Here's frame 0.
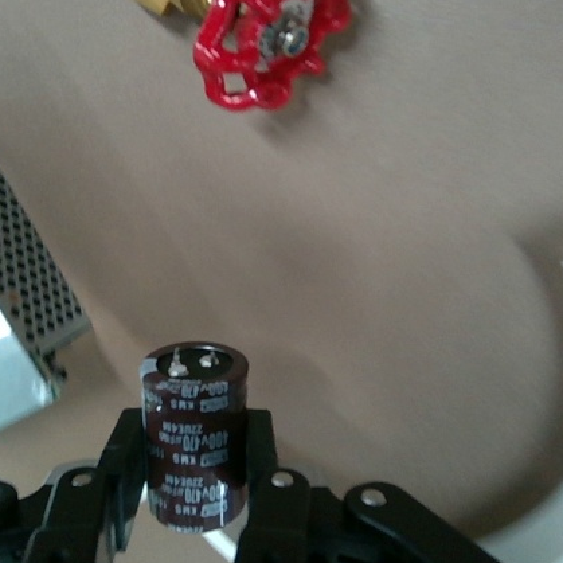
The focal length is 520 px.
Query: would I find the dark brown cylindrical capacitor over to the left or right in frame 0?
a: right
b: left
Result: b: left
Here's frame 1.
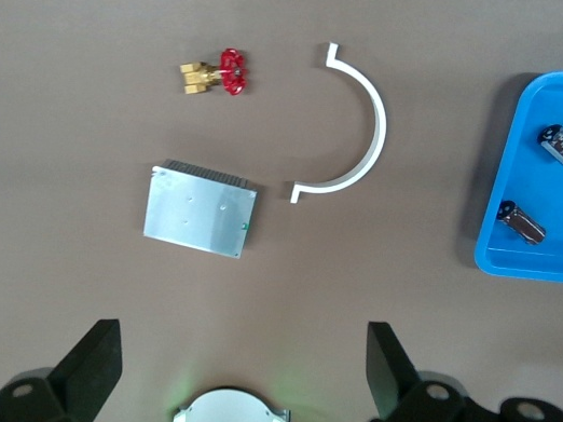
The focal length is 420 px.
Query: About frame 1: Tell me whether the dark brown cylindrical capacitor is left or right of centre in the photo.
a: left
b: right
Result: b: right
